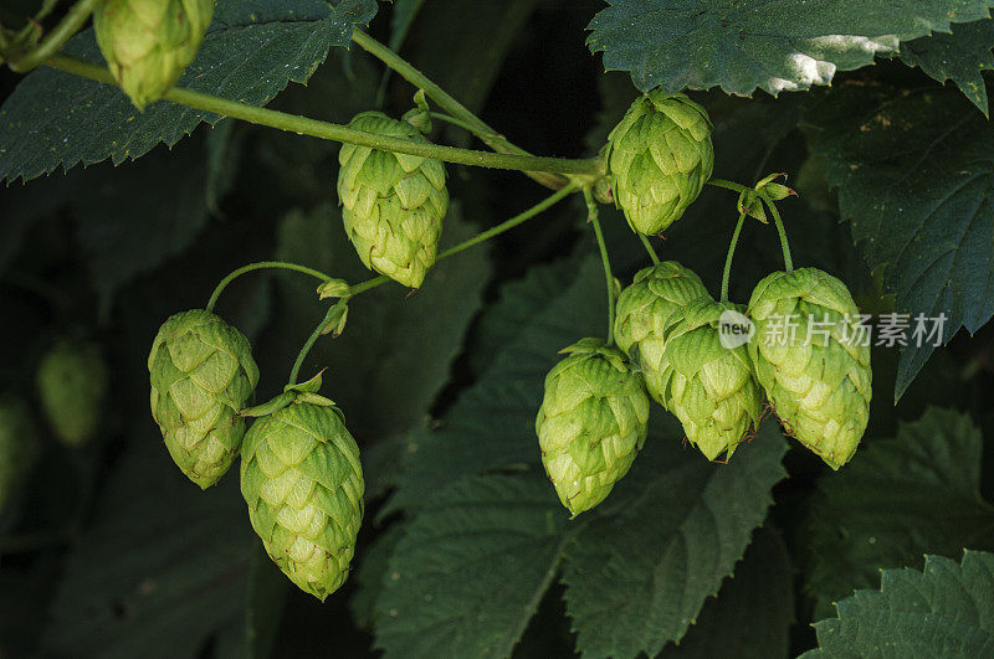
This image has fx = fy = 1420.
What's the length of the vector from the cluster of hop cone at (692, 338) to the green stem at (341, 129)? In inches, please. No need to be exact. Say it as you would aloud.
three inches
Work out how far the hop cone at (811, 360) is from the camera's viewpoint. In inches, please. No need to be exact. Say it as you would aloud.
nine inches
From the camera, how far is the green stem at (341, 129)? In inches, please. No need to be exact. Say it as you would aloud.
nine inches
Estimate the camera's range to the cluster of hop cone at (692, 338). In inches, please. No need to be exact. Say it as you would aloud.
ten inches
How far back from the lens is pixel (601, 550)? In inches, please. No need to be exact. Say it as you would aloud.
thirteen inches
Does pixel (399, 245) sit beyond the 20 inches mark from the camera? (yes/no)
no
